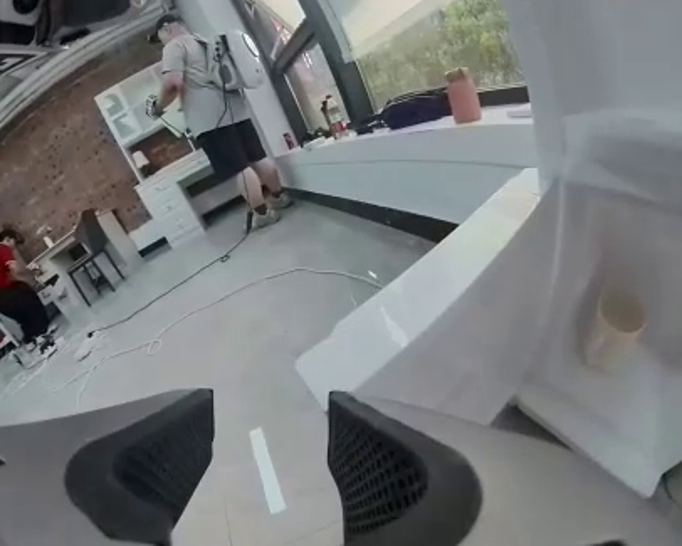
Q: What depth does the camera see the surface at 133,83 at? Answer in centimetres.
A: Its depth is about 172.4 centimetres.
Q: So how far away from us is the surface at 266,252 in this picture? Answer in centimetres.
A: About 132.9 centimetres from the camera.
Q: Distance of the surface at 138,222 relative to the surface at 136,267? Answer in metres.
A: Around 0.579 metres, point to point.
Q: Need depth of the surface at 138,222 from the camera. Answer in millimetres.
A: It's roughly 2262 millimetres from the lens.
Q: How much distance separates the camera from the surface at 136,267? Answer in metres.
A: Depth: 2.120 metres.
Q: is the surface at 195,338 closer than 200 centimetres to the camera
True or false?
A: true
